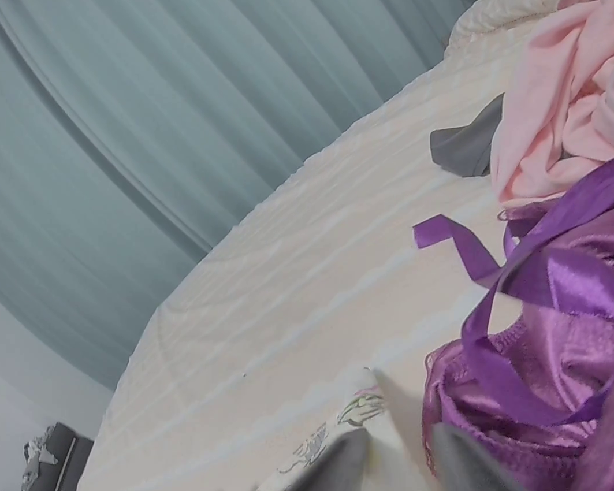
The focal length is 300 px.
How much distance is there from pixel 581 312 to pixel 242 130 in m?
1.288

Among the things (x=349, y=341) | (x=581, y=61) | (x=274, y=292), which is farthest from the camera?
(x=274, y=292)

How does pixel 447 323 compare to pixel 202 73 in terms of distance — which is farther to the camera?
pixel 202 73

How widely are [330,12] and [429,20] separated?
17.06 inches

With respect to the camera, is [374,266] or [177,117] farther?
[177,117]

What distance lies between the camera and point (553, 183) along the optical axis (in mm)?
108

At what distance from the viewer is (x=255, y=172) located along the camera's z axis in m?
1.275

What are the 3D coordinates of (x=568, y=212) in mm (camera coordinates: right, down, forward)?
(82, -13, 72)

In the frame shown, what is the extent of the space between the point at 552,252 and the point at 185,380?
457 mm

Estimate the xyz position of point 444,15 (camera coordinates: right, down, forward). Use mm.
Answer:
(516, -1013, 1025)

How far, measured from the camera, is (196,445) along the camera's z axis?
258 millimetres

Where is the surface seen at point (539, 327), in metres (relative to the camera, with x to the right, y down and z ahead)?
(0.067, 0.023, 0.067)

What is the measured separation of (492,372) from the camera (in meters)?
0.072

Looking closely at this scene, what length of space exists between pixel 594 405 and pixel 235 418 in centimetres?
25.7

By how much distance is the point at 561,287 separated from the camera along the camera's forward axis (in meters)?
0.060

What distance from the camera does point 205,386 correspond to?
333 mm

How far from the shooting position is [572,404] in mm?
48

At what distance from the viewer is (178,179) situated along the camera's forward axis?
131.3cm

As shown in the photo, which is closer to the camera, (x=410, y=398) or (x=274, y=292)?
(x=410, y=398)

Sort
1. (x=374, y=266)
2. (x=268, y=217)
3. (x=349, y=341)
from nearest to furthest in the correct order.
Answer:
(x=349, y=341) < (x=374, y=266) < (x=268, y=217)

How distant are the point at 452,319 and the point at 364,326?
67 mm

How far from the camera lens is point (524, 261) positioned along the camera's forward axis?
0.258ft

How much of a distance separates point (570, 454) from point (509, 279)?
59mm
